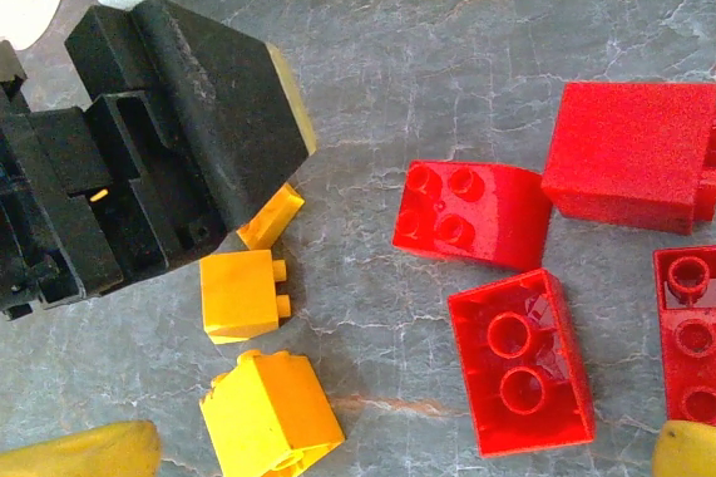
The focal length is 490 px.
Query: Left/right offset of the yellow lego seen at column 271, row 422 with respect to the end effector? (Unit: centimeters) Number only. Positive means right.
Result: -4.6
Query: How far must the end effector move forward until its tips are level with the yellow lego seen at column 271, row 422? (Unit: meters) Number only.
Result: 0.057
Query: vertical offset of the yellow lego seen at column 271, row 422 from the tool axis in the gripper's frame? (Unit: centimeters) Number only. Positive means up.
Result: -5.0
